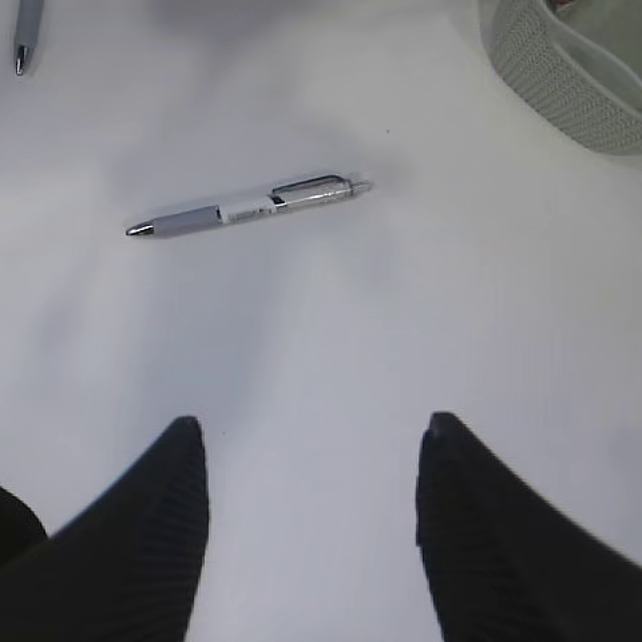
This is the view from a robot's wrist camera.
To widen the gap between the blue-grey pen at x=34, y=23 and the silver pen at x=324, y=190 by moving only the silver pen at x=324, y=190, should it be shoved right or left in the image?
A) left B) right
B)
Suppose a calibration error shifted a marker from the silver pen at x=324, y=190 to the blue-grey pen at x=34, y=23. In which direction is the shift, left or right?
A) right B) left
B)
